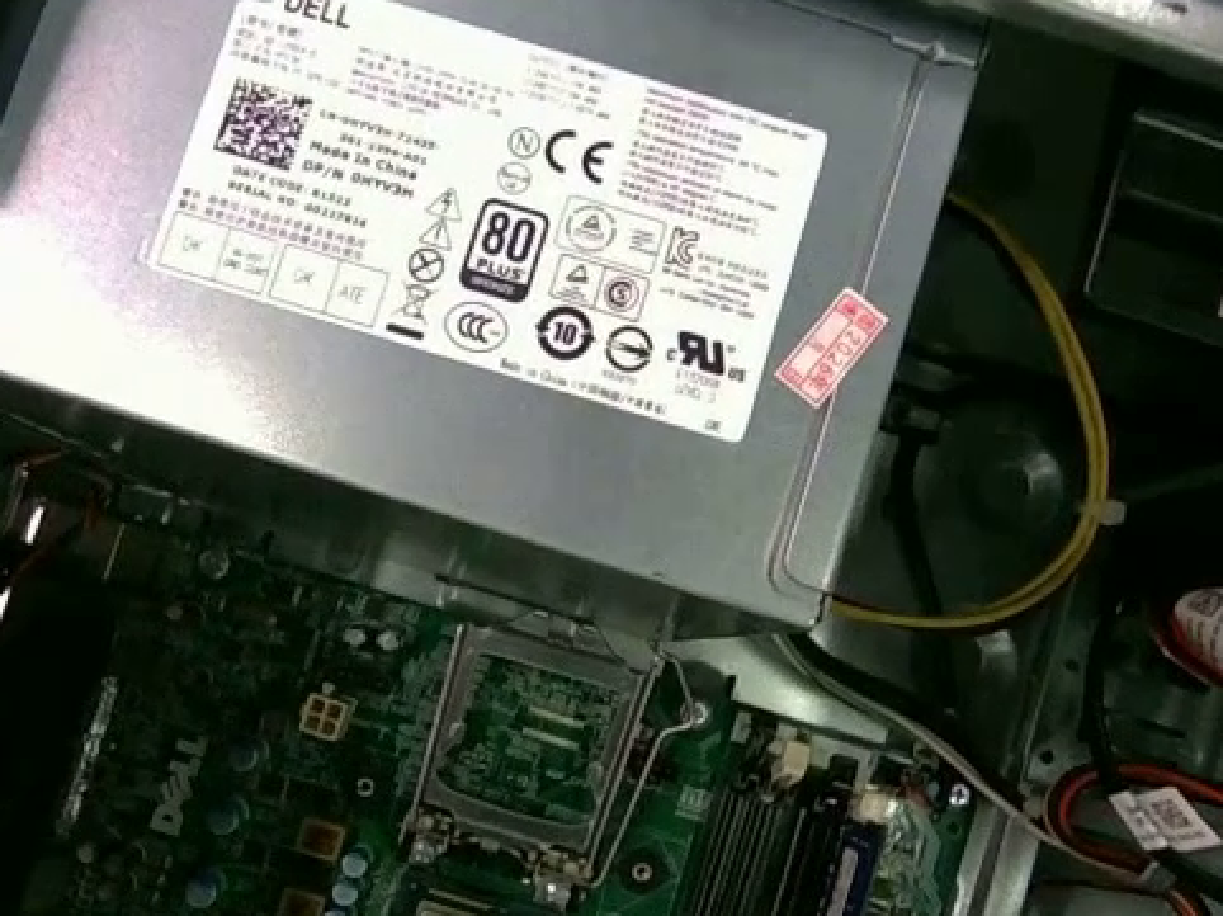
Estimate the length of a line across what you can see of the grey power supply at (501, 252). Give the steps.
Physical size ≈ 11.6 cm
Opposite edges: (8, 115), (892, 362)
Size in the image = √((892 - 8)² + (362 - 115)²) = 918 px
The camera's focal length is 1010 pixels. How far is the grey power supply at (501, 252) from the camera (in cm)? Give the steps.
Distance from the camera = focal length × physical size / size in the image = 1010 × 11.6 / 918 = 12.8 cm
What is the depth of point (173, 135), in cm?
12.6
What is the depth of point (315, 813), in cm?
25.9
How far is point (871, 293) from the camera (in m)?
0.127
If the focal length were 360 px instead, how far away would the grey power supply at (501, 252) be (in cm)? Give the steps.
Distance from the camera = focal length × physical size / size in the image = 360 × 11.6 / 918 = 4.5 cm
